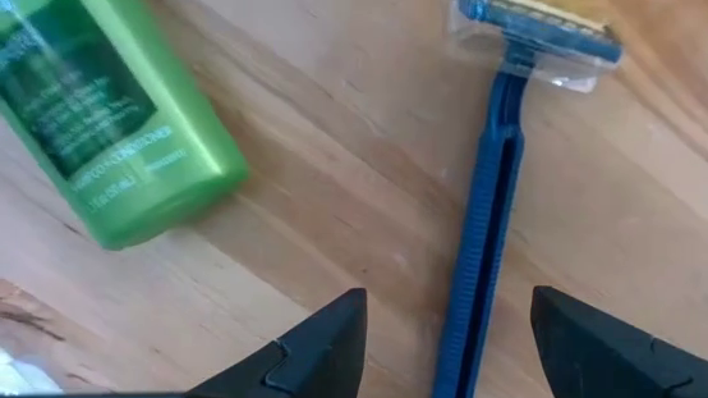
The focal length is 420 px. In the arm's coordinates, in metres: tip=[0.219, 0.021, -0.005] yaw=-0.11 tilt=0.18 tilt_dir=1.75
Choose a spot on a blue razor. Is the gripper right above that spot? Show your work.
Blue razor: at (483, 256)
Going straight down, the gripper lands at: (457, 302)
Offset right in the image: about 0.007 m
Offset up in the image: about 0.013 m
Image right, in the arm's axes = (cos(yaw), sin(yaw)) = (cos(-0.11), sin(-0.11)) = (0.994, -0.110)
Image up, in the arm's axes = (-sin(yaw), cos(yaw)) = (0.110, 0.994)
Move = offset right * image right + offset up * image up = 0.007 * (0.994, -0.110) + 0.013 * (0.110, 0.994) = (0.008, 0.012) m
Target = tip + move = (0.219, 0.021) + (0.008, 0.012) = (0.227, 0.033) m
Distance to move = sqrt(0.008^2 + 0.012^2) = 0.014 m
Lined up (within 0.02 m)? 0.014 < 0.02, so yes
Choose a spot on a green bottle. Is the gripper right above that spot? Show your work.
Green bottle: at (95, 109)
Going straight down, the gripper lands at: (457, 302)
Offset right in the image: about -0.074 m
Offset up in the image: about 0.046 m
Image right, in the arm's axes = (cos(yaw), sin(yaw)) = (cos(-0.11), sin(-0.11)) = (0.994, -0.110)
Image up, in the arm's axes = (-sin(yaw), cos(yaw)) = (0.110, 0.994)
Move = offset right * image right + offset up * image up = -0.074 * (0.994, -0.110) + 0.046 * (0.110, 0.994) = (-0.068, 0.054) m
Target = tip + move = (0.219, 0.021) + (-0.068, 0.054) = (0.151, 0.075) m
Distance to move = sqrt((-0.068)^2 + 0.054^2) = 0.087 m
Lined up (within 0.02 m)? 0.087 >= 0.02, so no
